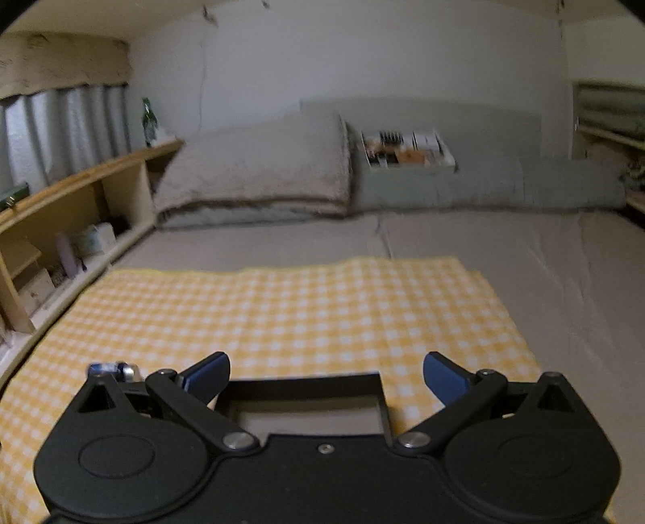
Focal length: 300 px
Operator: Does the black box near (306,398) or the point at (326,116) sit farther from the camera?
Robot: point at (326,116)
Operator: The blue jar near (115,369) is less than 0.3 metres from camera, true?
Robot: no
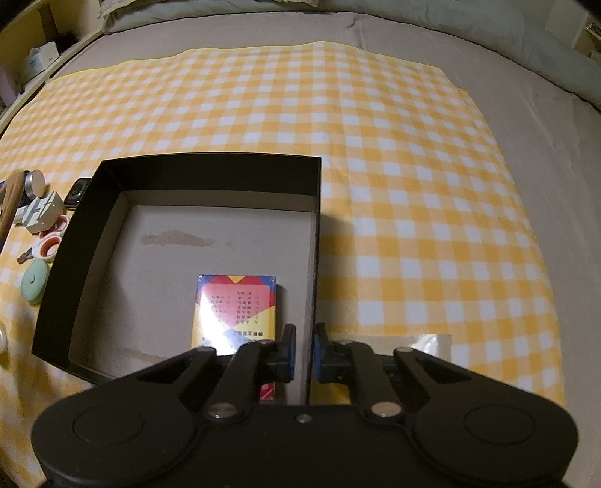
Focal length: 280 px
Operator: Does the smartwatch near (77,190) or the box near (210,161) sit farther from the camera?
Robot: smartwatch
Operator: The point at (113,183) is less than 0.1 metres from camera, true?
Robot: no
